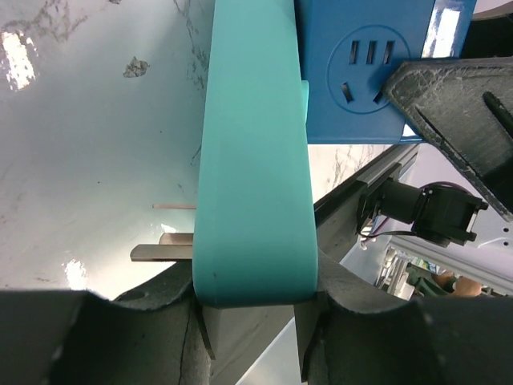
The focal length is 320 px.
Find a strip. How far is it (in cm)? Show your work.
Position in the image: (252, 160)
Opposite edges: (201, 154), (307, 154)
Apparent span = 307 − 201 = 106 px
Real span ≈ 2.8 cm
Depth = focal length × real span / apparent span = 320 × 2.8 / 106 = 8.5 cm
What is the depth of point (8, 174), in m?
0.10
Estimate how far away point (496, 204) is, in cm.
12.8
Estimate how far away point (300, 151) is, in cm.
8.5
